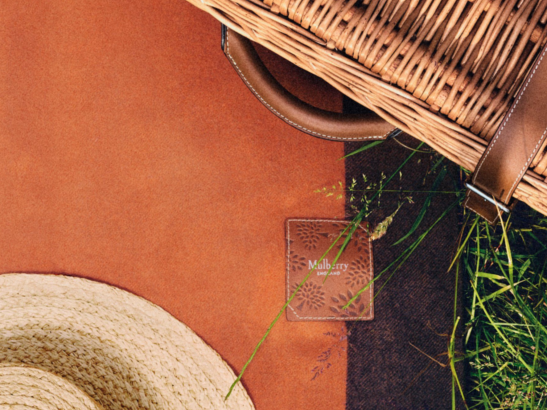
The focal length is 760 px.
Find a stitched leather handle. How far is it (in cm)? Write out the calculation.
Position in the image: (294, 104)
Opposite edges: (222, 49), (384, 139)
Size in pixels = sqrt((384 - 222)^2 + (139 - 49)^2) = 185 px
Real size ≈ 13.0 cm
Distance from the camera = focal length * real size / size in pixels = 760 * 13.0 / 185 = 53.4 cm
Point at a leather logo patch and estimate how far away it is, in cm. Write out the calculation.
Position in the image: (328, 270)
Opposite edges: (319, 219), (337, 319)
Size in pixels = sqrt((337 - 319)^2 + (319 - 219)^2) = 102 px
Real size ≈ 8.1 cm
Distance from the camera = focal length * real size / size in pixels = 760 * 8.1 / 102 = 60.4 cm
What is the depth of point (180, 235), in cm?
59.2
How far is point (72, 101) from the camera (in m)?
0.58
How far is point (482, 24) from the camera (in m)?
0.42
